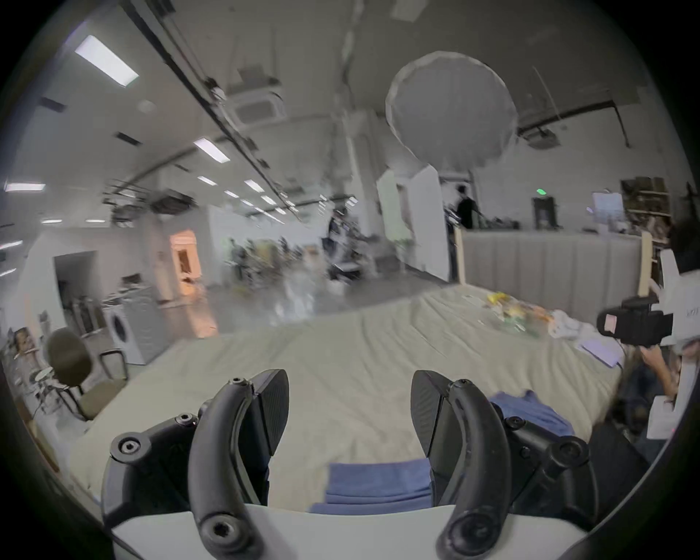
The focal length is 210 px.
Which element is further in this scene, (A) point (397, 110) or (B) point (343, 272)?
(B) point (343, 272)

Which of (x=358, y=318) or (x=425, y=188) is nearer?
(x=358, y=318)

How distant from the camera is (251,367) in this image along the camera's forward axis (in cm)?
72.2

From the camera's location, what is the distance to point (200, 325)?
309.7 cm

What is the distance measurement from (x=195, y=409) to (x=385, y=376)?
63.0cm

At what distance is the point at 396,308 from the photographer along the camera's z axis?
3.544ft

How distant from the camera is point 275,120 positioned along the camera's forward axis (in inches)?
109.86

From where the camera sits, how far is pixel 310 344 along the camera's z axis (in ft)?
2.82

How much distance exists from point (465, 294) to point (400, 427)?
88.0 centimetres

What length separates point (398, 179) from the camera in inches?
155.90

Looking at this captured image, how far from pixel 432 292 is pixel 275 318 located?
7.757ft

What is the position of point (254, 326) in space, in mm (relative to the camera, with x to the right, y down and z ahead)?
(-1364, 650, 2707)

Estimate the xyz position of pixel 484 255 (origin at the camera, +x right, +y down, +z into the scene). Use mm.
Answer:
(813, -156, 1084)

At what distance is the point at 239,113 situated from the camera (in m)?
2.26

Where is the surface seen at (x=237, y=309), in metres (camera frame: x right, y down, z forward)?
(-2.258, 0.582, 3.760)

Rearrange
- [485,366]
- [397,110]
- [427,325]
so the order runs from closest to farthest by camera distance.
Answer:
[485,366] < [427,325] < [397,110]

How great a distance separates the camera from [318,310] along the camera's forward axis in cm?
285.8

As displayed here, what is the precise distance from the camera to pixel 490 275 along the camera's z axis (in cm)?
106.9

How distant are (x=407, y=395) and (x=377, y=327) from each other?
1.463ft

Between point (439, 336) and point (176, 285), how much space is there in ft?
26.52

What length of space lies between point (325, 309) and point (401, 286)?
1246 mm

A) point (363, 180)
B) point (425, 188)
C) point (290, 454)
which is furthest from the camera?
point (363, 180)

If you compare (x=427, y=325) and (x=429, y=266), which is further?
(x=429, y=266)
